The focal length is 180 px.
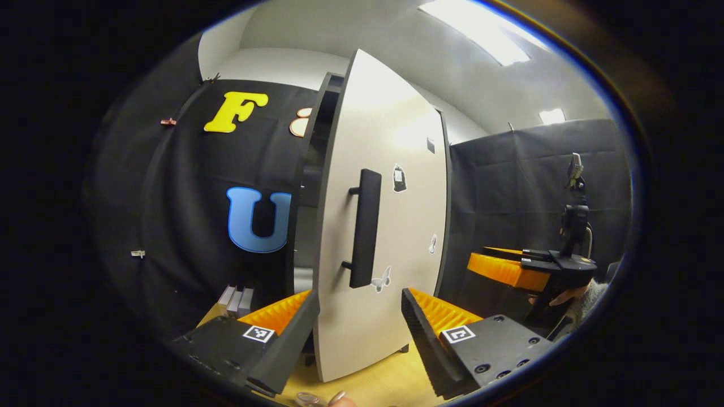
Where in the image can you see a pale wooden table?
(384, 379)

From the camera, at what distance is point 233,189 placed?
0.659 m

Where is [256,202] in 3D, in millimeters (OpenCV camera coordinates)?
(-468, -11, 710)

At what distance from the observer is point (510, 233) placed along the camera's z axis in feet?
2.598

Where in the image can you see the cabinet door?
[384,226]

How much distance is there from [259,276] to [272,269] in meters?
0.075

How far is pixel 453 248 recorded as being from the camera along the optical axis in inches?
41.44

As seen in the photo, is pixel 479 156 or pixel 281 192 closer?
pixel 281 192

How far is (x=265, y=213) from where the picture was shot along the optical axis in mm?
727

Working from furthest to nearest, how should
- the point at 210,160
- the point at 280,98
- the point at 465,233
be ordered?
the point at 465,233 → the point at 280,98 → the point at 210,160

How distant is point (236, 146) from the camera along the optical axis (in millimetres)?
666

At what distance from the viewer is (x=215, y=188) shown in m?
0.613

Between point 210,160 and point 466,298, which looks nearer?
point 210,160

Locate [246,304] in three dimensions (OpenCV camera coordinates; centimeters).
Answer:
(-35.1, 34.6, 39.0)

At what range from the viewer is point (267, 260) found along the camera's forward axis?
703 mm

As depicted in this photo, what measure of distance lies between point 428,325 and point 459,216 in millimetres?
1154

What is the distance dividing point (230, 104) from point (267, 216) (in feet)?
2.423

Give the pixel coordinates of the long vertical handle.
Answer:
(362, 229)

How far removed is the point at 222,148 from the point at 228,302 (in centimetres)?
73.9

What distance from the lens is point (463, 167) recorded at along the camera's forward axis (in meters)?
1.143
